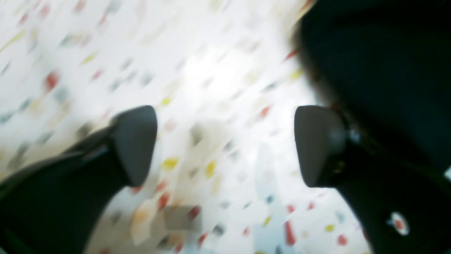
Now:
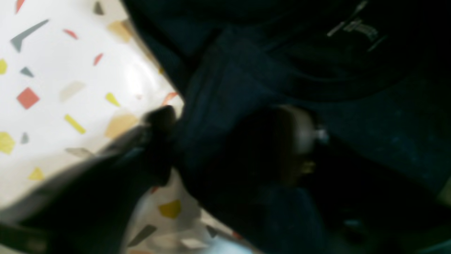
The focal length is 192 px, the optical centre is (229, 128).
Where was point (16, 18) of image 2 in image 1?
out of view
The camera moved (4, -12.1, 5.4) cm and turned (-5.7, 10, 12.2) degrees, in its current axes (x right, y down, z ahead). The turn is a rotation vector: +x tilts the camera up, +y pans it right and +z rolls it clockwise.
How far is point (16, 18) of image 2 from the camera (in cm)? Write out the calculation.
In image 1: out of view, so can't triangulate
Estimated depth ≈ 9.3 cm
